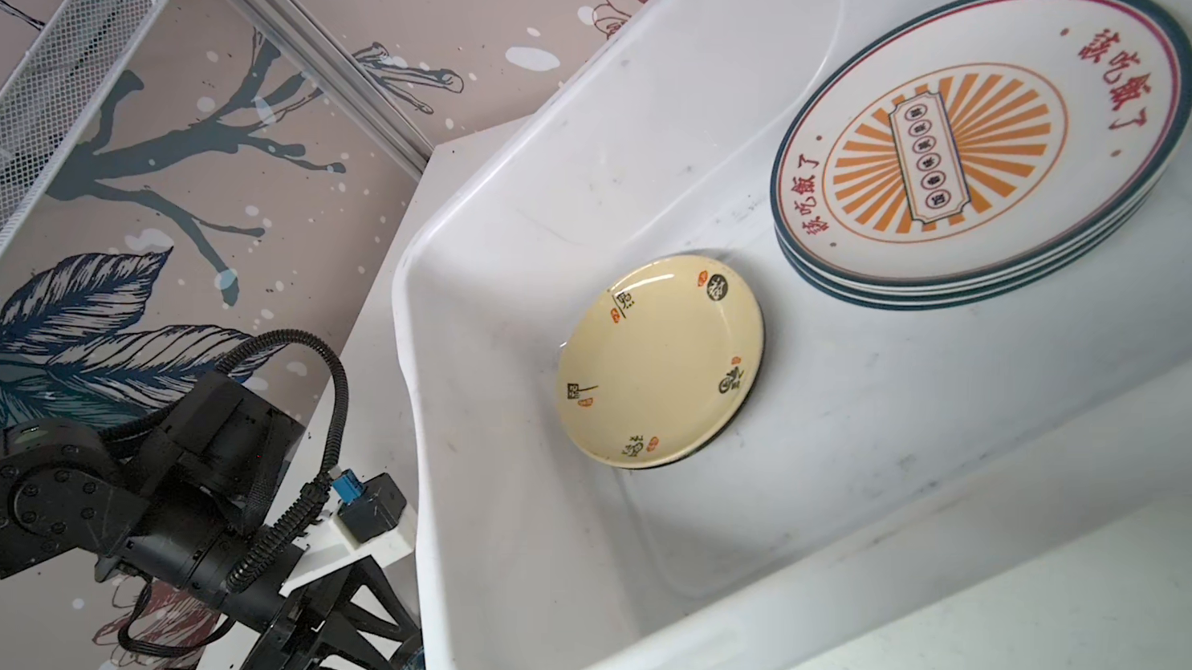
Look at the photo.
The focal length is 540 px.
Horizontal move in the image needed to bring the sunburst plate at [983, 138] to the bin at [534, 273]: left.
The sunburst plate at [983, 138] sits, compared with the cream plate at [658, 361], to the right in the photo.
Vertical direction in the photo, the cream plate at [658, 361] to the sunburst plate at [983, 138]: up.
